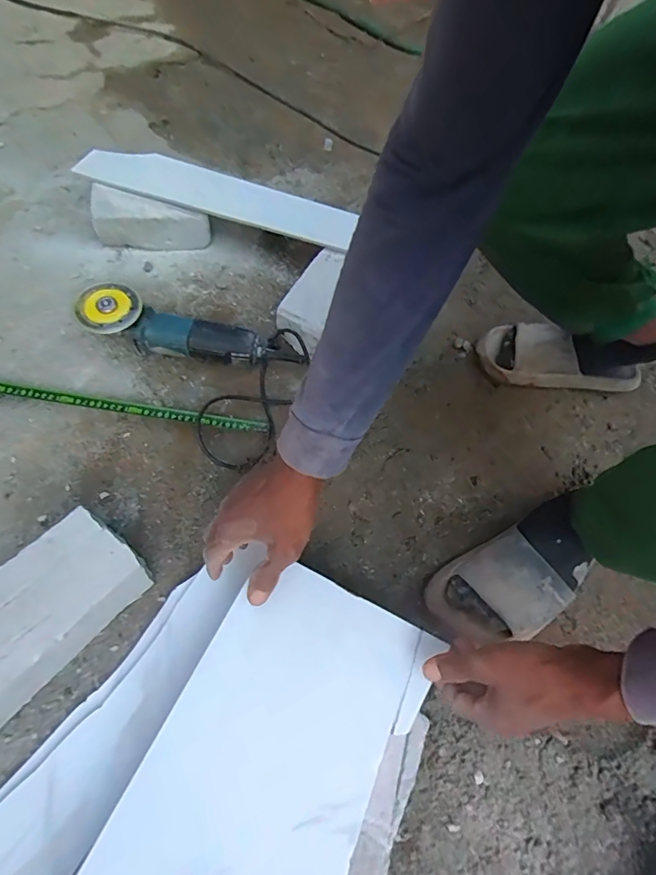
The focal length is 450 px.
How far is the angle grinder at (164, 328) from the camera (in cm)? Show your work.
Endpoints: (78, 297), (256, 360)
Actual size ≈ 29.8 cm
Size in pixels = √((256 − 78)² + (360 − 297)²) = 189 px
Distance = focal length × actual size ÷ size in pixels = 450 × 29.8 ÷ 189 = 71.0 cm
